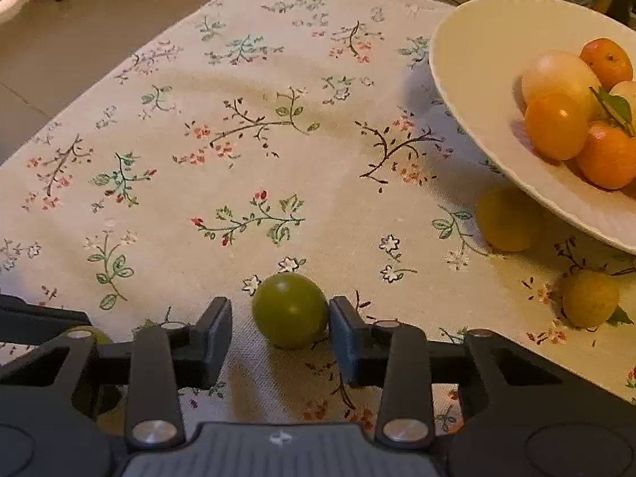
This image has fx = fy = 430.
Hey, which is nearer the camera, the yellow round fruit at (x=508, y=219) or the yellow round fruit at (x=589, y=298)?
the yellow round fruit at (x=589, y=298)
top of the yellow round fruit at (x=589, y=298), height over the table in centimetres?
2.3 cm
